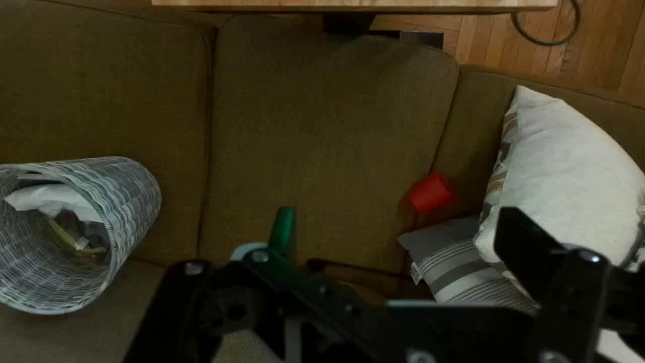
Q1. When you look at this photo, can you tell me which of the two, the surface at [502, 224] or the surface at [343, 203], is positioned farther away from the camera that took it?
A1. The surface at [343, 203]

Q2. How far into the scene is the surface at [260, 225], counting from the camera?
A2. 91.2 cm

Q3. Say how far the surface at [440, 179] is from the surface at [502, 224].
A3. 70.4 cm

